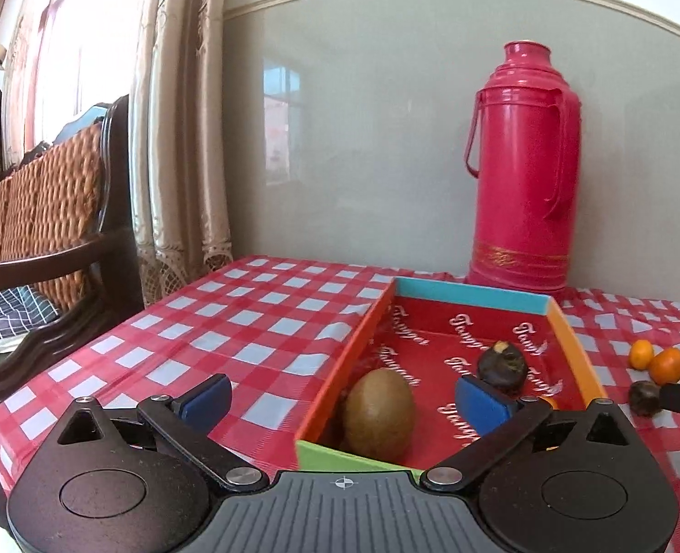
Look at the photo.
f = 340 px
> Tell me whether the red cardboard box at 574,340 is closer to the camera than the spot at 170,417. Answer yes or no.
no
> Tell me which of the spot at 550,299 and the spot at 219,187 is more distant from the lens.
the spot at 219,187
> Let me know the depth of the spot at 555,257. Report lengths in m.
approximately 0.368 metres
